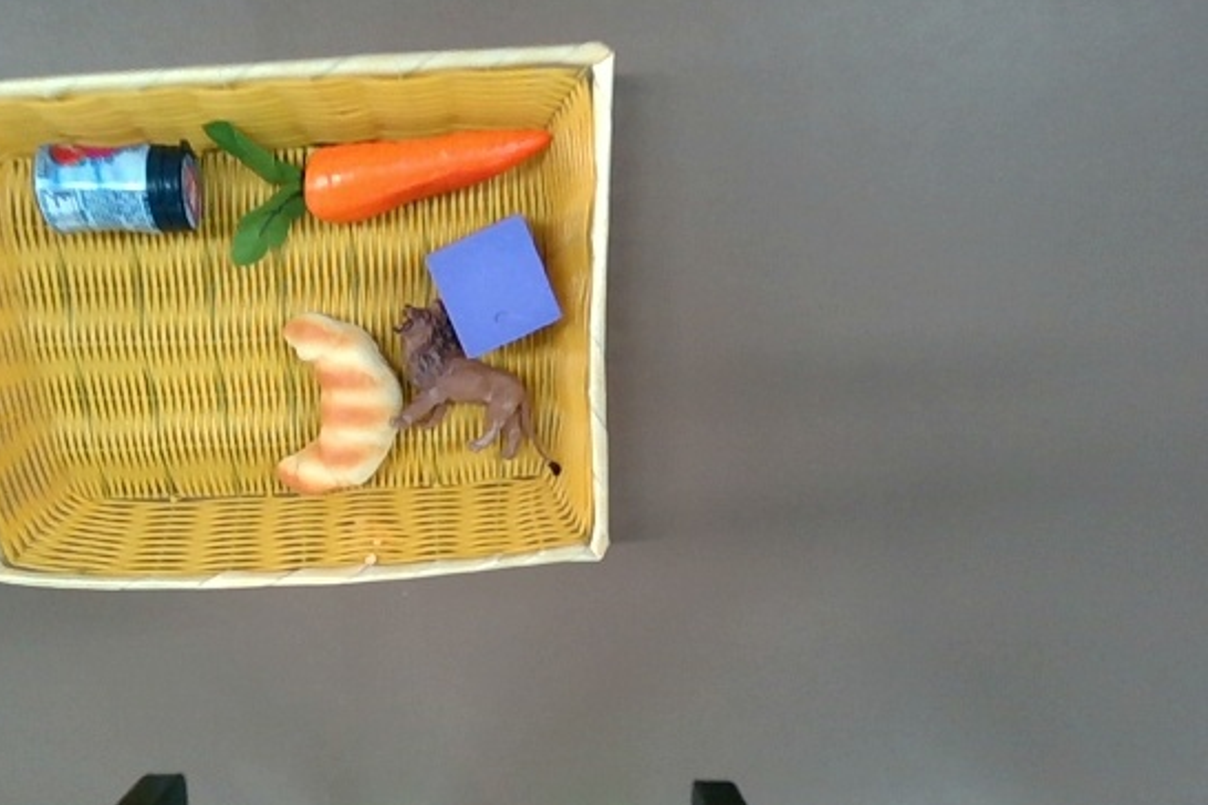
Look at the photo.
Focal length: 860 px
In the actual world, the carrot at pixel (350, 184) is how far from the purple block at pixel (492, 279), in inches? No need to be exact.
4 inches
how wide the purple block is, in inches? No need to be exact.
2 inches
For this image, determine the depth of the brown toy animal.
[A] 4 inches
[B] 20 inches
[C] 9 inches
B
